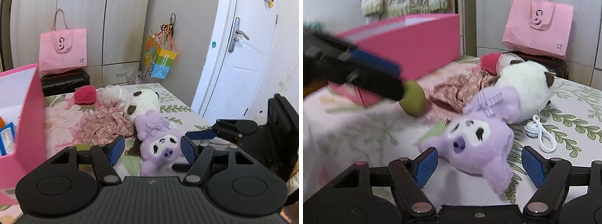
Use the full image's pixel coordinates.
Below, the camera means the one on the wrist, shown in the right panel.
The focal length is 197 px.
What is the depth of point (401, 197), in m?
0.063
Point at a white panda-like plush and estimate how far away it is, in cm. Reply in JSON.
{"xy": [525, 85], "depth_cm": 21.5}
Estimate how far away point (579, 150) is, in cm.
20.4
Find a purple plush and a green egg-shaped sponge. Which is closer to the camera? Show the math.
Purple plush: pixel (476, 141), depth ≈ 17.1 cm
Green egg-shaped sponge: pixel (413, 97), depth ≈ 26.1 cm
Comparison: 17.1 < 26.1
Closer to the camera: purple plush
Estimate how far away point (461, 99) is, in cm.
27.2
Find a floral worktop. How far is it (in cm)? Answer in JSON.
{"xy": [594, 119], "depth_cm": 25.6}
